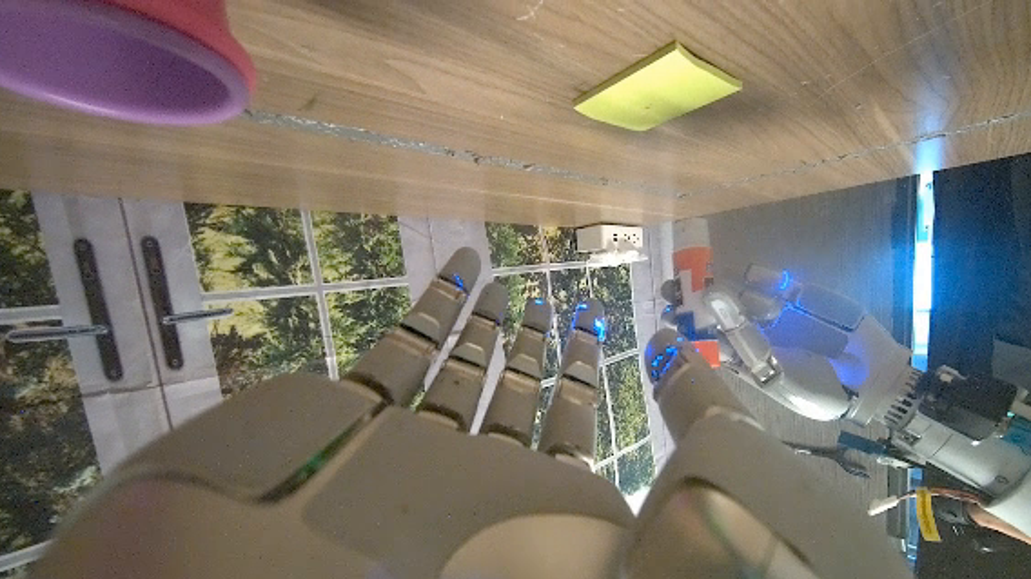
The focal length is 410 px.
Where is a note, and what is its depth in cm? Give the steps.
Pixel: (657, 89)
Endpoints: (587, 117), (711, 64)
Apparent size = sqrt((711 - 587)**2 + (117 - 64)**2) = 135 px
Physical size ~ 8.2 cm
Distance from the camera = focal length * physical size / apparent size = 410 * 8.2 / 135 = 24.9 cm
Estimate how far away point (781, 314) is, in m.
0.331
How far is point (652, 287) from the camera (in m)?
0.953
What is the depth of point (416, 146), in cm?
32.2
